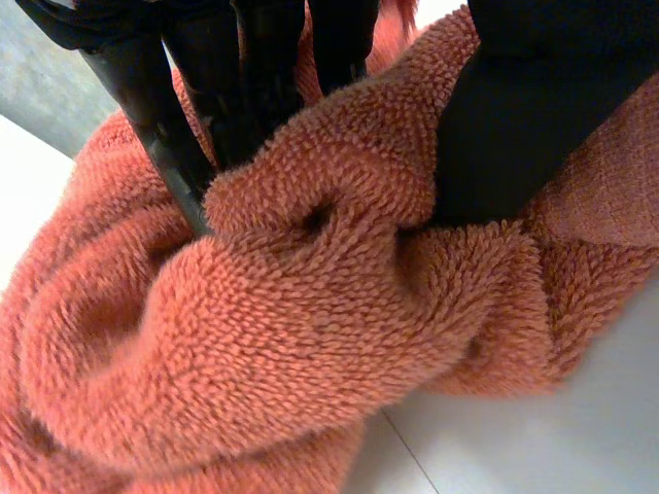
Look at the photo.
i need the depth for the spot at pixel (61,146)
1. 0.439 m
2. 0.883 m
1. 0.439 m
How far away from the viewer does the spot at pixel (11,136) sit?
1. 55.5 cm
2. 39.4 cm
2. 39.4 cm
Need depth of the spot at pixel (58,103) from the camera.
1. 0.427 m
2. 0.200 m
1. 0.427 m
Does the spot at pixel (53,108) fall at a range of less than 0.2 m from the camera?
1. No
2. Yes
1. No
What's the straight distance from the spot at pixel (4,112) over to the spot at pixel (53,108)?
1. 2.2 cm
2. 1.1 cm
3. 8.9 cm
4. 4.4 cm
4. 4.4 cm
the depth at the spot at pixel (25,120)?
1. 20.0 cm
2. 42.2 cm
2. 42.2 cm
